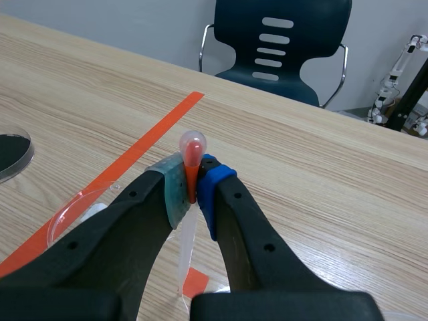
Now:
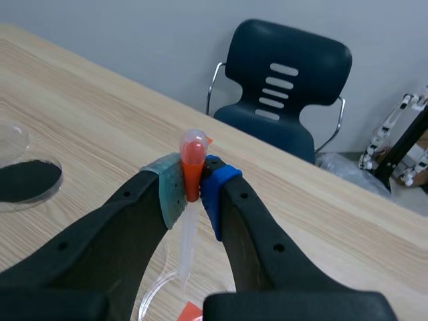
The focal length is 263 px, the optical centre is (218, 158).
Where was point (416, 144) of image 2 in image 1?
[426, 91]
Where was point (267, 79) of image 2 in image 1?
[261, 36]
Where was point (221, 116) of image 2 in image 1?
hidden
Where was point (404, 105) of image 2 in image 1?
[413, 47]
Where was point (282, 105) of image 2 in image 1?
[280, 64]
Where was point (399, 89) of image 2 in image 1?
[405, 31]
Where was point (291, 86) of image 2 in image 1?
[287, 41]
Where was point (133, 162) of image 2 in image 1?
[114, 125]
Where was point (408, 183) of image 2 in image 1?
[422, 132]
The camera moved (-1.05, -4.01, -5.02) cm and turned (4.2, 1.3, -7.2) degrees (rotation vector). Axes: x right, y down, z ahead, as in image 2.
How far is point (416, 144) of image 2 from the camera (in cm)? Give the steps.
Match in image 1: (426, 91)
Lens distortion: too large to triangulate
Depth ~ 157.0 cm
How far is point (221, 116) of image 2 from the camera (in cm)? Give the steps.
Match in image 1: hidden, so can't triangulate
Depth ~ 108.2 cm
